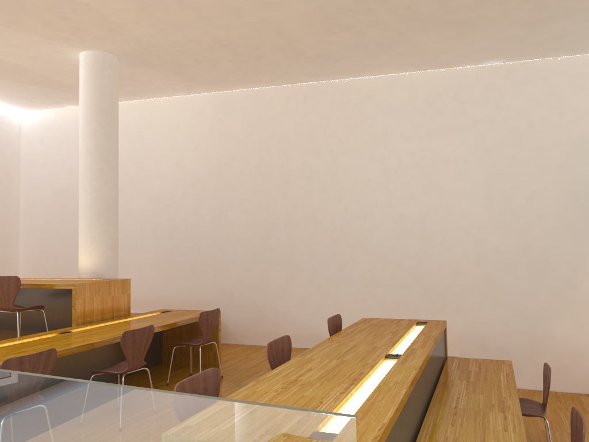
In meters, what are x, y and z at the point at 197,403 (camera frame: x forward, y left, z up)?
(1.74, 0.33, -0.62)

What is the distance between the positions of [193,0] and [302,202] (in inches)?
112

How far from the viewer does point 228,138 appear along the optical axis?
705 centimetres

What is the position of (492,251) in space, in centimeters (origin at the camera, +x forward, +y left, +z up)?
(578, -224, -34)

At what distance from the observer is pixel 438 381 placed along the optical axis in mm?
3703

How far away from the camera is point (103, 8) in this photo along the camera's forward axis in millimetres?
4871

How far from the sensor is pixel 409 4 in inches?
181

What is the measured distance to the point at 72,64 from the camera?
6.21 meters

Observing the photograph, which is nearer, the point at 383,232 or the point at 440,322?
the point at 440,322

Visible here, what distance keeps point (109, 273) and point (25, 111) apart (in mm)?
4344

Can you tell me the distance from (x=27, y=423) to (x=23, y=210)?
282 inches

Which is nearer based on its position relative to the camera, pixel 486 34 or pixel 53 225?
pixel 486 34

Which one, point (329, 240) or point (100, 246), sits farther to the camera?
point (329, 240)

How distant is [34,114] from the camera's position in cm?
837

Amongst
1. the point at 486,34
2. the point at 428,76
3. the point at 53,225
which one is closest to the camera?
the point at 486,34

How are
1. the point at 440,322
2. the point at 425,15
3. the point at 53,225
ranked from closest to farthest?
the point at 440,322
the point at 425,15
the point at 53,225

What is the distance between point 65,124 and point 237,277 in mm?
3859

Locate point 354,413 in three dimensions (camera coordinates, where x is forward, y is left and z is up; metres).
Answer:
(2.12, -0.25, -0.80)

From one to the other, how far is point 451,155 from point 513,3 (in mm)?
1887

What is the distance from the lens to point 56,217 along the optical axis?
8.10 m

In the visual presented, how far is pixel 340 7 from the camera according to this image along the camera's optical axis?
4690 mm

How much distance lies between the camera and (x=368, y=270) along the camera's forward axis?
6.27 m

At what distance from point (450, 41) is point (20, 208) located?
23.1 feet
